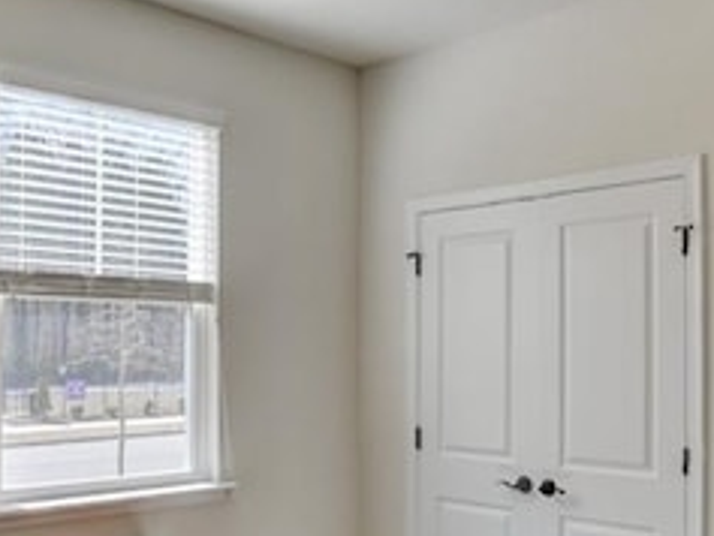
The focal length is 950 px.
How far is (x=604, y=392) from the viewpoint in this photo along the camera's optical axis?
3.47 meters

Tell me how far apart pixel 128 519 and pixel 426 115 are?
207cm

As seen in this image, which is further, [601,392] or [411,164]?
[411,164]

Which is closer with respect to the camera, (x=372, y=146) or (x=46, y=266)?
(x=46, y=266)

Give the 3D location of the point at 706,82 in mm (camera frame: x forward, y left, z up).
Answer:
(3244, -1197, 634)

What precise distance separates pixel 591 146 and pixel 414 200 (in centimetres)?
88

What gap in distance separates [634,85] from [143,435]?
7.30 ft

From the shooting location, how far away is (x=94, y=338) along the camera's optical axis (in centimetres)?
343

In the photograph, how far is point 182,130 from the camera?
12.2ft

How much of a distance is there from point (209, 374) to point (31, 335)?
2.50 feet

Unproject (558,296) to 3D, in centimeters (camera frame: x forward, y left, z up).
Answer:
(363, -77, -11)

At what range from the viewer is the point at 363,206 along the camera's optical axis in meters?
4.38

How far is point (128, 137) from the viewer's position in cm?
356

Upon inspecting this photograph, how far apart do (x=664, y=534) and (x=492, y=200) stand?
4.67 ft

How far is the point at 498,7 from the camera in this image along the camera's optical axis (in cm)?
365

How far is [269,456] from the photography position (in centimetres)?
394

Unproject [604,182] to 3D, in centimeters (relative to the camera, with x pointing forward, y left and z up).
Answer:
(350, -91, 32)

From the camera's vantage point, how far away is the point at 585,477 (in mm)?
3512

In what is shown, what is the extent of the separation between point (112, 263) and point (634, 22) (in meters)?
2.10

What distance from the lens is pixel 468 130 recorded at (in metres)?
3.98

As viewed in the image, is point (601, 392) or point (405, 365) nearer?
point (601, 392)
